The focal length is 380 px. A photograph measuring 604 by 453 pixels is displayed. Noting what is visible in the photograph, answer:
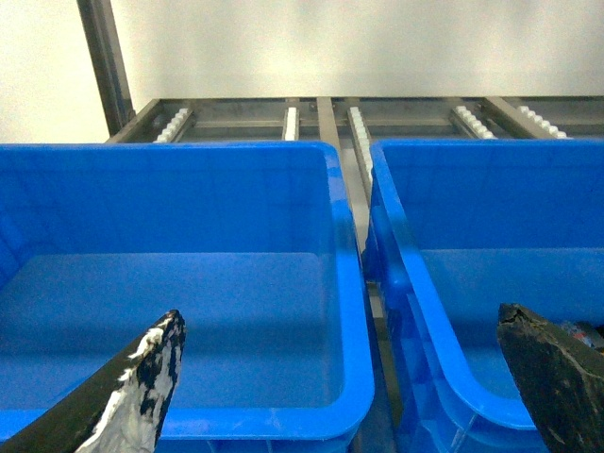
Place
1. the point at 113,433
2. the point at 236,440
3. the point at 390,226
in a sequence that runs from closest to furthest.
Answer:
the point at 113,433 < the point at 236,440 < the point at 390,226

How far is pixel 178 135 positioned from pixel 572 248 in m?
0.829

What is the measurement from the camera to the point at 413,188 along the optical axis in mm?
454

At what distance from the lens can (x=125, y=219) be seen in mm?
474

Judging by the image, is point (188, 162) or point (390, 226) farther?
point (188, 162)

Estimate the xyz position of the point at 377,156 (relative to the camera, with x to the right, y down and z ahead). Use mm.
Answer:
(72, -84, 402)

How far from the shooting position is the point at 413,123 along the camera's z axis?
39.93 inches

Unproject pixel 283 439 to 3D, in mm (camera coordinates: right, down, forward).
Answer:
(-12, 92, 170)

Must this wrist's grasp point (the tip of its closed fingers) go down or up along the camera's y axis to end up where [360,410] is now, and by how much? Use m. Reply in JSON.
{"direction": "down", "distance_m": 0.061}

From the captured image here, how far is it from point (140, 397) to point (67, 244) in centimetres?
50.7

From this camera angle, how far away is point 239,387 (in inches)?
14.36

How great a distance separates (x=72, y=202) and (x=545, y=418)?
0.514 metres

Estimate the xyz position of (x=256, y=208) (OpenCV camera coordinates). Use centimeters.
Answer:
(-6.5, -3.3, 46.1)

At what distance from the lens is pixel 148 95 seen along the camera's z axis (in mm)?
988

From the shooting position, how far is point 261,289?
1.504ft

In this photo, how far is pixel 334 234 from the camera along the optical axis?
0.305m

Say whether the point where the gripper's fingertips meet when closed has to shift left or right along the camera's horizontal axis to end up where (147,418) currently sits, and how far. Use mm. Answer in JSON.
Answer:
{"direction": "left", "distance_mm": 43}

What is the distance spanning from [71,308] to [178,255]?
135 mm

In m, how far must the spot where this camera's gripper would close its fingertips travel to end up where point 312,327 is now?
0.326

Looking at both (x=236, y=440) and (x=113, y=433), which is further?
(x=236, y=440)

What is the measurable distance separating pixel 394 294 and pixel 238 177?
242 mm

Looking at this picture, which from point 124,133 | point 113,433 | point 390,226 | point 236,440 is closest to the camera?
point 113,433

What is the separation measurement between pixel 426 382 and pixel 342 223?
0.134 m

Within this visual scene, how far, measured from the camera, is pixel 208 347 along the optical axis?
0.400m

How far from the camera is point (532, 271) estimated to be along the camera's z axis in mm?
491

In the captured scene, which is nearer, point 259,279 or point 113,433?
point 113,433

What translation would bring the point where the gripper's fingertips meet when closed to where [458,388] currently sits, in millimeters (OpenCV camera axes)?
(64, 53, 86)
